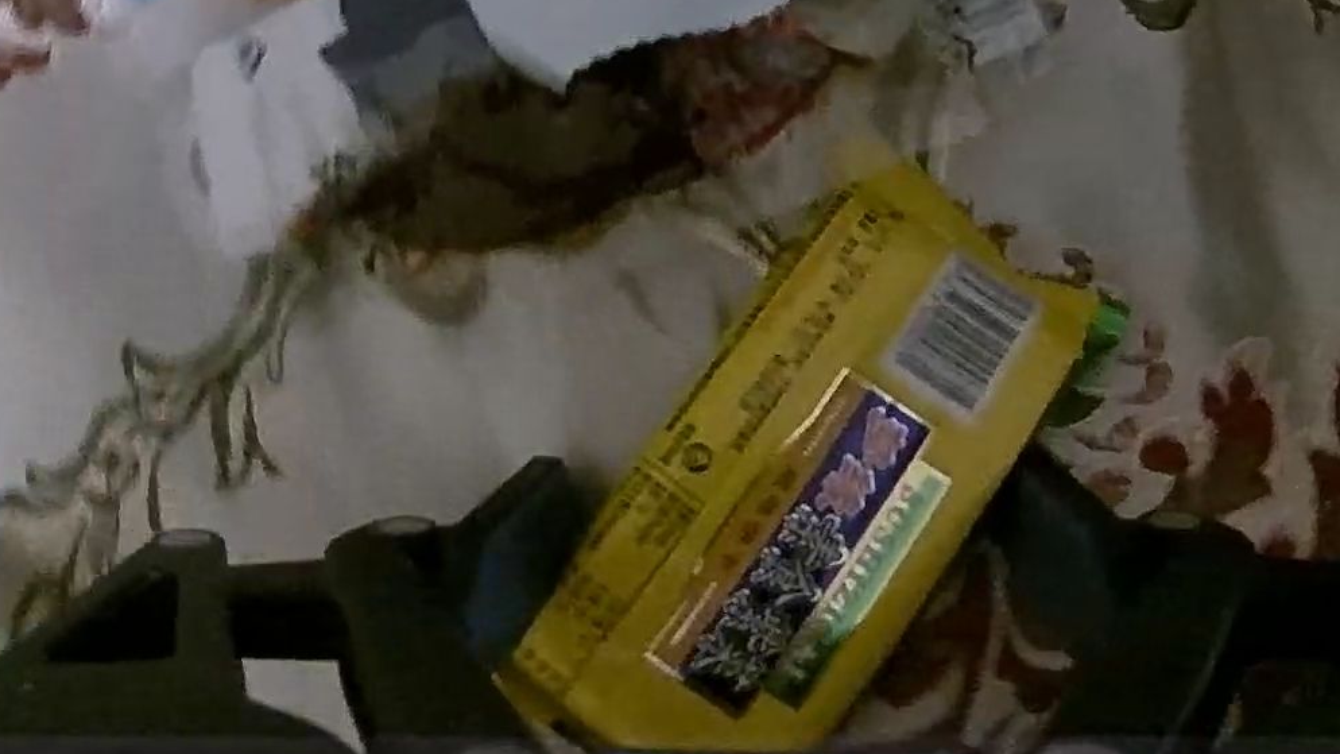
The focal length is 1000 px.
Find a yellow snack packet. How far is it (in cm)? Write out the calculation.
Location: (777, 534)
Opposite edges: (677, 409), (934, 584)
Size in pixels = √((934 - 677)² + (584 - 409)²) = 311 px
Actual size ≈ 4.7 cm
Depth = focal length × actual size / size in pixels = 1000 × 4.7 / 311 = 15.1 cm
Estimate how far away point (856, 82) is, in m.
0.159
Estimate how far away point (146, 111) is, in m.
0.167
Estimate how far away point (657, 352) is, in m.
0.164
